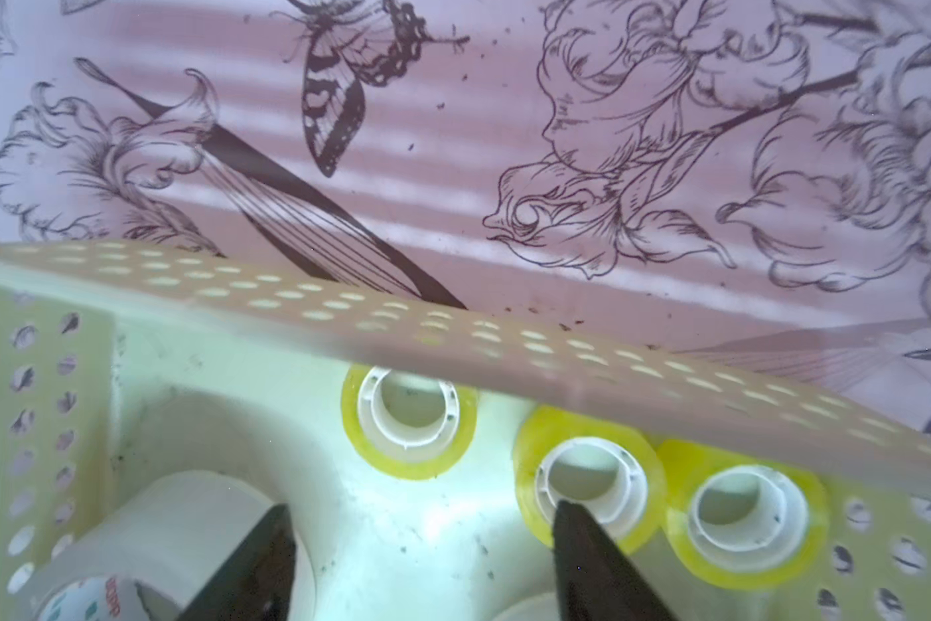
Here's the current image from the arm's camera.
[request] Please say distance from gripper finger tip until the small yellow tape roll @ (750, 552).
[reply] approximately 4.9 inches
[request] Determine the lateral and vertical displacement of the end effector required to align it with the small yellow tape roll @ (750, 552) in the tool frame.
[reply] 4.2 inches to the right / 2.1 inches down
